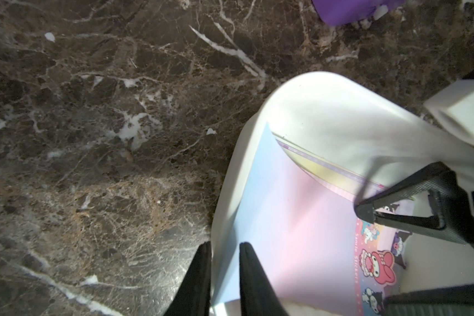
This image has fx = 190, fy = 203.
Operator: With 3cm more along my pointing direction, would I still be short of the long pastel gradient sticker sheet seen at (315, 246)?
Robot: Yes
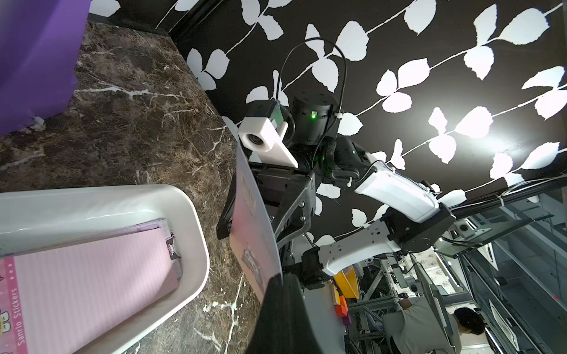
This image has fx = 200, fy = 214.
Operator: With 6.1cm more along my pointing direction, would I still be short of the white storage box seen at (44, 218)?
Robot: Yes
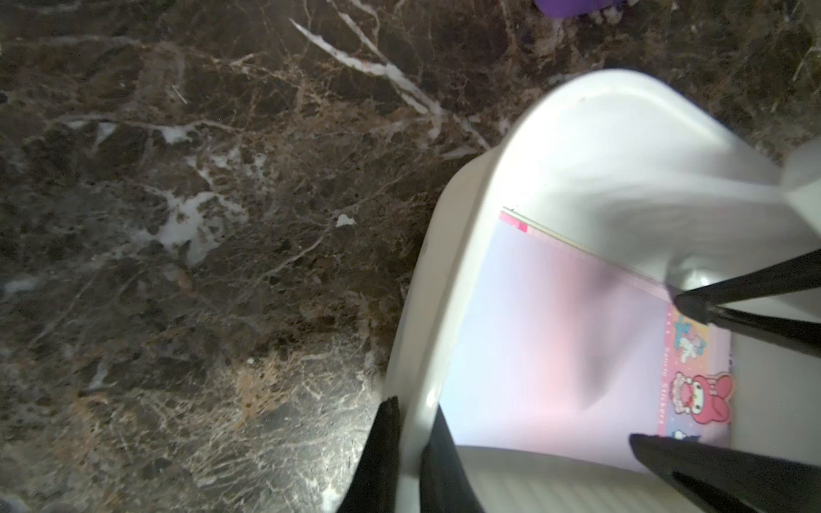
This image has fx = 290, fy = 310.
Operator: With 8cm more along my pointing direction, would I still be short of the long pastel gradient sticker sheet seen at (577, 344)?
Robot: No
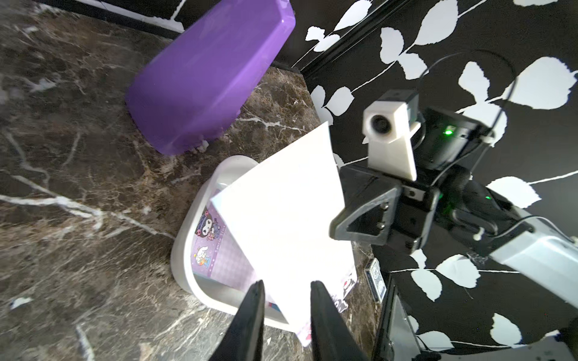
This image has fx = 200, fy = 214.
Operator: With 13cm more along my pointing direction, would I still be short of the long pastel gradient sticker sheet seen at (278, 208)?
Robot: No
